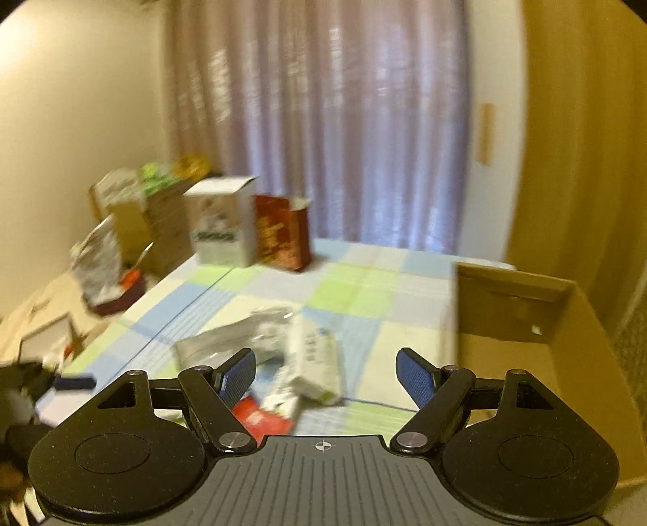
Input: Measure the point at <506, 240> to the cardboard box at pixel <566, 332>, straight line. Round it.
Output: around 34cm
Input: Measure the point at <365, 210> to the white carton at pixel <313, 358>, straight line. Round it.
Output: around 134cm
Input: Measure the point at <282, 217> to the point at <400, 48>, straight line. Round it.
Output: around 117cm
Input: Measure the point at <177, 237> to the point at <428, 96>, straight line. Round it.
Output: around 137cm
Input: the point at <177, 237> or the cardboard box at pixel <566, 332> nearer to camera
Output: the cardboard box at pixel <566, 332>
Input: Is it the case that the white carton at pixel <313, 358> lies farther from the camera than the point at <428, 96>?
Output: no
